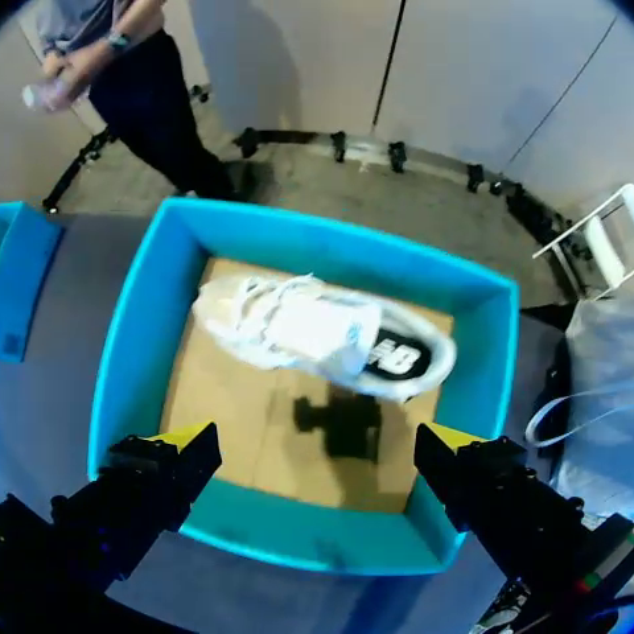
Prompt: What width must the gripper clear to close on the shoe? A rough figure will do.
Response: 8 centimetres

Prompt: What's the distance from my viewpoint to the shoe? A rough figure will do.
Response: 25 centimetres

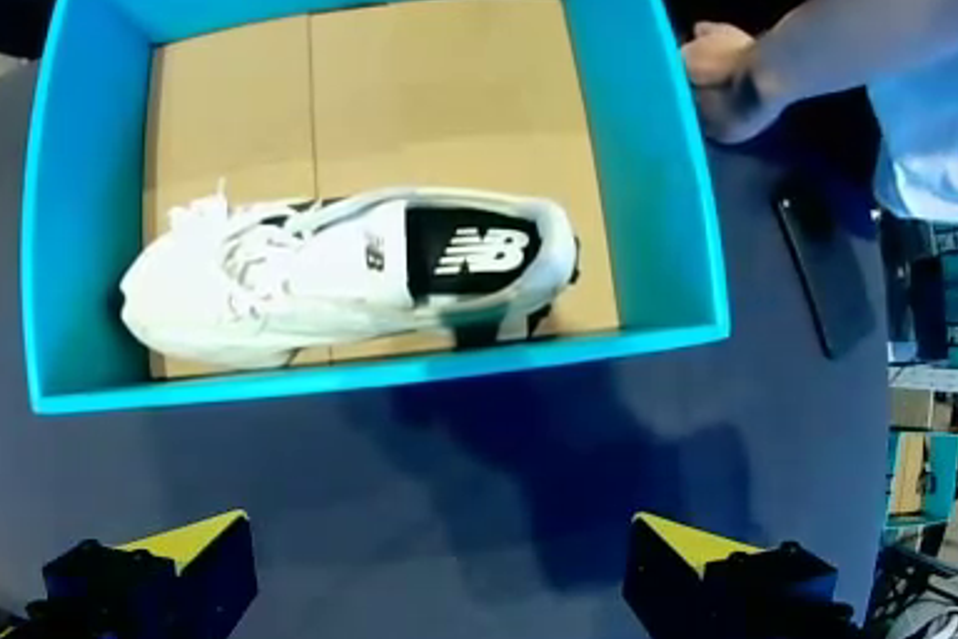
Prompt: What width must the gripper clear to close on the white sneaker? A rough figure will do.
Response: 8 centimetres

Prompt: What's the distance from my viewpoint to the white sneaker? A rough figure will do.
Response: 26 centimetres

